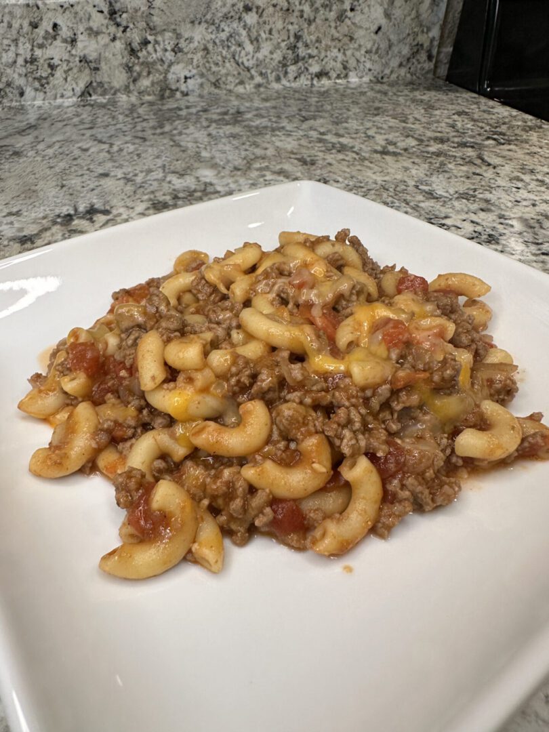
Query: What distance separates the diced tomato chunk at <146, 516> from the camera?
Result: 274 mm
